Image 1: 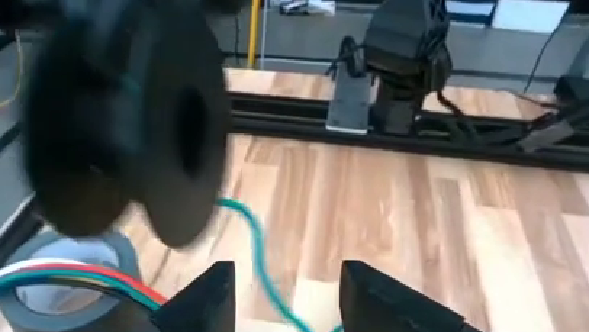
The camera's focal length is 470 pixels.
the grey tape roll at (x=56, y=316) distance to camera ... 300 millimeters
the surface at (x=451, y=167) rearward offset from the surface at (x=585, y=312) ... 159 millimeters
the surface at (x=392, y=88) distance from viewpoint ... 575 millimeters
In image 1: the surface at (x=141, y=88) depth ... 132 millimeters
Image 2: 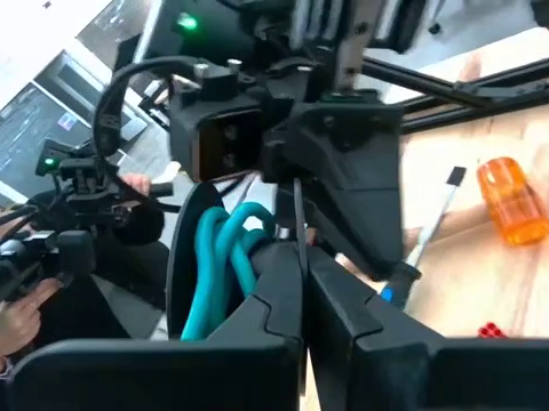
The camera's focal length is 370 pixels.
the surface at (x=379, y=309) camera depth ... 68 millimeters
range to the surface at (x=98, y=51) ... 4025 millimeters
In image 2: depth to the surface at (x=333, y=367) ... 72 millimeters
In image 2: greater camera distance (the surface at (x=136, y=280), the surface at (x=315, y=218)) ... the surface at (x=136, y=280)
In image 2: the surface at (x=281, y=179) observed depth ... 214 millimeters
